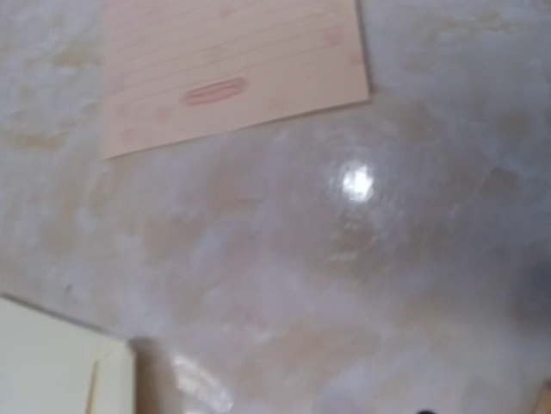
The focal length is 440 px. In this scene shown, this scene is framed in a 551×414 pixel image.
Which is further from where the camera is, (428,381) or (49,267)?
(49,267)

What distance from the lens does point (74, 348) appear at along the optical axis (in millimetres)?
216

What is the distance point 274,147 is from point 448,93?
7.2 cm

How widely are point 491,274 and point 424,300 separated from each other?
26 mm

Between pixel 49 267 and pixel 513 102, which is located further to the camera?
pixel 49 267

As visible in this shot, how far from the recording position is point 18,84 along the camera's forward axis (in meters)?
0.256

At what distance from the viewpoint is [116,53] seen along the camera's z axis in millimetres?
223

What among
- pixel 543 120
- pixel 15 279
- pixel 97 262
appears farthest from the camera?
pixel 15 279

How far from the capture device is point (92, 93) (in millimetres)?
227

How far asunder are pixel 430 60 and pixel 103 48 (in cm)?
17.2

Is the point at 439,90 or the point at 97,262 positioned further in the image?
the point at 97,262

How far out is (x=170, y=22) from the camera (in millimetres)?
211

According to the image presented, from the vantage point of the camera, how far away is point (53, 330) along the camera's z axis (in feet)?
0.732

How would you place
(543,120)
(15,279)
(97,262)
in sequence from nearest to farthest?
(543,120) → (97,262) → (15,279)

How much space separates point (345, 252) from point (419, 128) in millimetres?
55

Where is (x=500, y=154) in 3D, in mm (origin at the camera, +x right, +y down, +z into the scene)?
(82, -19, 147)

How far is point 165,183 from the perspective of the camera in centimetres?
20.1

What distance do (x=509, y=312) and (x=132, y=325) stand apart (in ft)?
0.535

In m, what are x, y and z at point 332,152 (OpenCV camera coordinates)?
(0.024, -0.022, 0.171)

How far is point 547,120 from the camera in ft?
0.462

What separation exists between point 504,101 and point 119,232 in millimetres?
179

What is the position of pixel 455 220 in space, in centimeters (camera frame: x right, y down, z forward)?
(6.6, 0.5, 15.1)

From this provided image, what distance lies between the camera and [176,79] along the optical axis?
0.205m
